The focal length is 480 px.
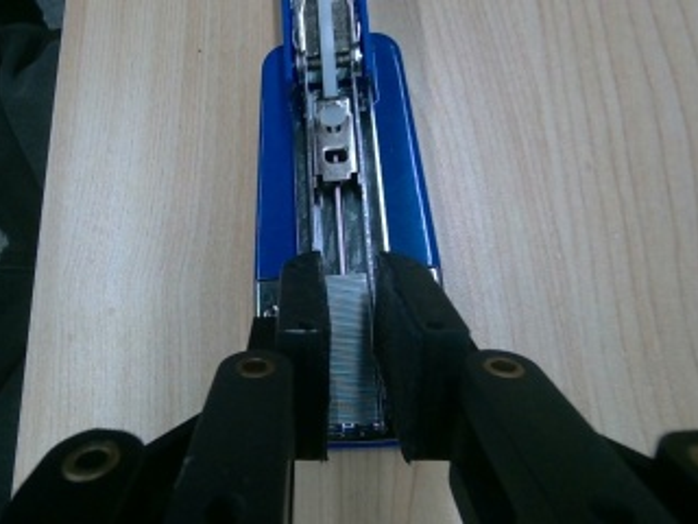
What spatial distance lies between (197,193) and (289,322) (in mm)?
102

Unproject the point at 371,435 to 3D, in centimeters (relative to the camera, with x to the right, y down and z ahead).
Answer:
(0.4, 3.5, 9.6)

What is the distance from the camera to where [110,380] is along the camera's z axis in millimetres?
148

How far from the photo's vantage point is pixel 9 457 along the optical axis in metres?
0.21

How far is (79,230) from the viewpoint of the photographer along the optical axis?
0.16 meters

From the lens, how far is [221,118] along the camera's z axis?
0.555 ft

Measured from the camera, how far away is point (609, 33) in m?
0.17

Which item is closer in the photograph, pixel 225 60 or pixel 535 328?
pixel 535 328

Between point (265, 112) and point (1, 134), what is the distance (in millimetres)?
196

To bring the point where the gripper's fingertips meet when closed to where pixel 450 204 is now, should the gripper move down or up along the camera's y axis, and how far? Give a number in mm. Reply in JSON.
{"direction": "up", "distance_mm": 25}

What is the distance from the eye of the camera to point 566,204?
157 millimetres

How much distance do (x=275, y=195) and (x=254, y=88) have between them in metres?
0.05

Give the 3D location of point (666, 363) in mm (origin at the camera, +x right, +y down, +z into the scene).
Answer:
(91, 29, 145)

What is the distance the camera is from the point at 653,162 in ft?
0.52

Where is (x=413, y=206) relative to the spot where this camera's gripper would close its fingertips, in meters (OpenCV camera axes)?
(0.020, -0.023, 0.032)

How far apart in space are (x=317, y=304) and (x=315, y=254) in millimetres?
26

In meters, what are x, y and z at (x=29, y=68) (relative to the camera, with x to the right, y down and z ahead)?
(-0.196, -0.119, 0.274)

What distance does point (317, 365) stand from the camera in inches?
3.01

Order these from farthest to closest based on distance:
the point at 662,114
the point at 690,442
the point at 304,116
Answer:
1. the point at 662,114
2. the point at 304,116
3. the point at 690,442

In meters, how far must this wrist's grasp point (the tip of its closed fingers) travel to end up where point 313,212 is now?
0.03

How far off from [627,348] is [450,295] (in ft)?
0.17

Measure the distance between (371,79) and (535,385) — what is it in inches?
4.42

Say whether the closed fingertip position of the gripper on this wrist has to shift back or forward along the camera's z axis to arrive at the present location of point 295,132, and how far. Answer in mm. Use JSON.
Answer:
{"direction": "forward", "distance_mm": 33}

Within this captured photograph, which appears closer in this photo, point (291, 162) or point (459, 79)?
point (291, 162)

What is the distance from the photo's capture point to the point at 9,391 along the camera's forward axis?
0.23 metres

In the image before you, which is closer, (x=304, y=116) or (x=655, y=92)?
(x=304, y=116)

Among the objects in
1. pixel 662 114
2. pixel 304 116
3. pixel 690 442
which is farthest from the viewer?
pixel 662 114
